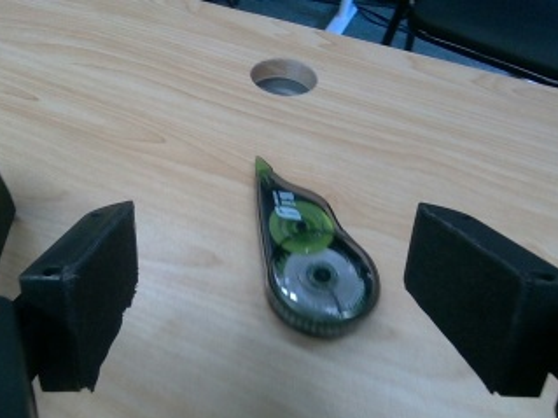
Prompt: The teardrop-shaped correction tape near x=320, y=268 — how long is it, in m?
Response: 0.072 meters

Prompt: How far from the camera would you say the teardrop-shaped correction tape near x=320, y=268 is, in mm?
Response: 166 millimeters

